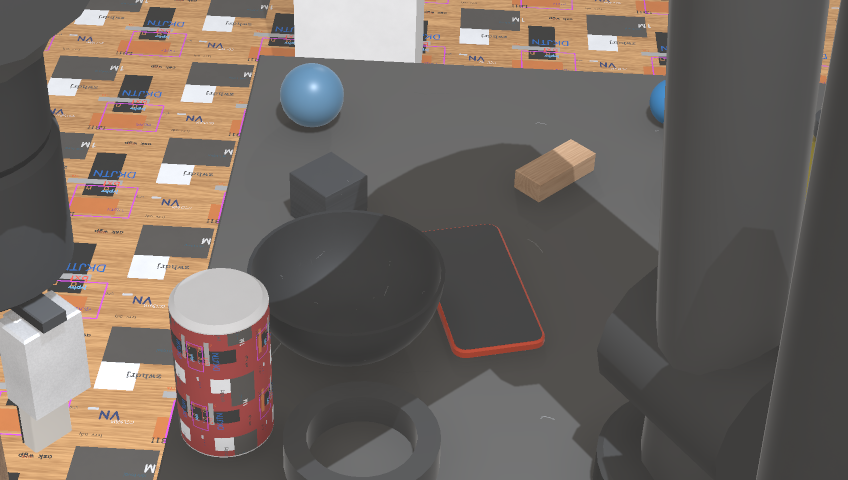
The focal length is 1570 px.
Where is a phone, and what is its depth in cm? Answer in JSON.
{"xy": [483, 294], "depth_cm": 121.9}
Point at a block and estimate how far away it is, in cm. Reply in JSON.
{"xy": [554, 170], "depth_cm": 133.2}
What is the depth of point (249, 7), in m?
3.330
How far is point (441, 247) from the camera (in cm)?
126.3
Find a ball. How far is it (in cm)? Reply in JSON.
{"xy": [311, 95], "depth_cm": 136.6}
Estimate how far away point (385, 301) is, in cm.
121.0
